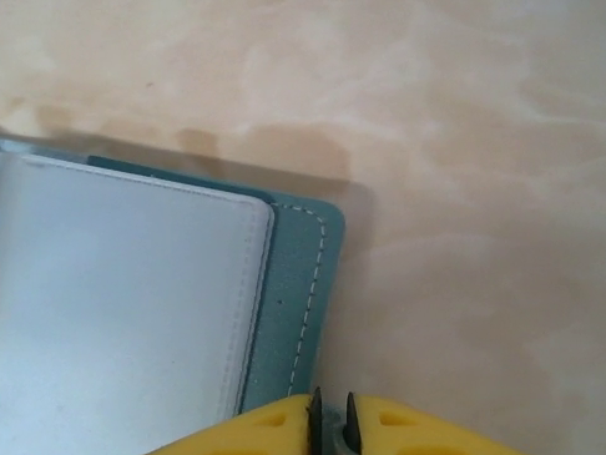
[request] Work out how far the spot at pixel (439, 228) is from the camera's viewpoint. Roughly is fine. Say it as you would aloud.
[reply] Ten centimetres.
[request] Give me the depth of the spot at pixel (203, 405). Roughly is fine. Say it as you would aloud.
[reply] Ten centimetres.
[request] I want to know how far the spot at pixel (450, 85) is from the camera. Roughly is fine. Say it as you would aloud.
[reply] Eleven centimetres.
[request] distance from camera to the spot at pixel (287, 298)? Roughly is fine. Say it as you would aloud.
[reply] Ten centimetres.
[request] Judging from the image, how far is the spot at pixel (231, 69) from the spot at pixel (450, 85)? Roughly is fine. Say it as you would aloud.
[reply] Five centimetres.
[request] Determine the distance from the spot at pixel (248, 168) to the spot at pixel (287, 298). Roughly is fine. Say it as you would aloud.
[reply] Three centimetres.
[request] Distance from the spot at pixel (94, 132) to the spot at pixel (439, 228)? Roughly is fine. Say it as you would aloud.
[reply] Eight centimetres.
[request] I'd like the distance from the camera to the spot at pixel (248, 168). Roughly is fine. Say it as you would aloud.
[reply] Eleven centimetres.
